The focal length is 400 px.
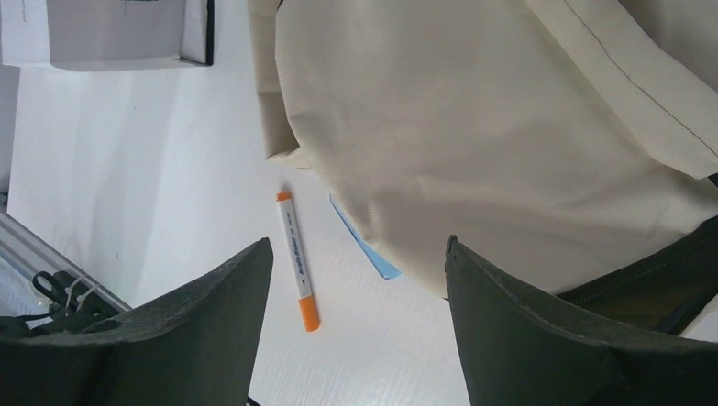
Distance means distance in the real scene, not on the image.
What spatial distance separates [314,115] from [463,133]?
0.312ft

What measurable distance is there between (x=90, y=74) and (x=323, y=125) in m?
0.35

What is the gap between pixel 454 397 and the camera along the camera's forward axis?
299 millimetres

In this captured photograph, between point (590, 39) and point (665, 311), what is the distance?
147 mm

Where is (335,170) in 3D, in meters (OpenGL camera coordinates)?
(-0.015, 0.020, -0.248)

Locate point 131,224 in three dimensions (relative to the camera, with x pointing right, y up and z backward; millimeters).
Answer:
(-254, -25, -441)

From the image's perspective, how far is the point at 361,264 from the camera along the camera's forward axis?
0.32 meters

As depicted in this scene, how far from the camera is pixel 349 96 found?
0.26 m

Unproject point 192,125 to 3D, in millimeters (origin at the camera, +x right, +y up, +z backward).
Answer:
(-162, 76, -385)

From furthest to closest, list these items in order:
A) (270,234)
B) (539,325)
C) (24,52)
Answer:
1. (24,52)
2. (270,234)
3. (539,325)

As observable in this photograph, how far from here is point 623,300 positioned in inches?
8.45

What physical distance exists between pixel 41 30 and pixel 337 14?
1.147 ft

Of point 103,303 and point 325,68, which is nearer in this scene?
point 325,68

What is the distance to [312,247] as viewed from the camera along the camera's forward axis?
34.0cm

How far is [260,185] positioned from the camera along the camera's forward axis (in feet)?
1.17

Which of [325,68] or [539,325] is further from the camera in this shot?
[325,68]

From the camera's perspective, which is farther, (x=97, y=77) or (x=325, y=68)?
(x=97, y=77)

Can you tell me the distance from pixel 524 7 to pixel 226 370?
237 mm

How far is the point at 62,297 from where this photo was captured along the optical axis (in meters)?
0.49

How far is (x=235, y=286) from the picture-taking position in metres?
0.10

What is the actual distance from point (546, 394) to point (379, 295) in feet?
0.83

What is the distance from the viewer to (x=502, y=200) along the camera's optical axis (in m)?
0.24

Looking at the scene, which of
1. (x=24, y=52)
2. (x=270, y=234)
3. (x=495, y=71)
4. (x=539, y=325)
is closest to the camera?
(x=539, y=325)
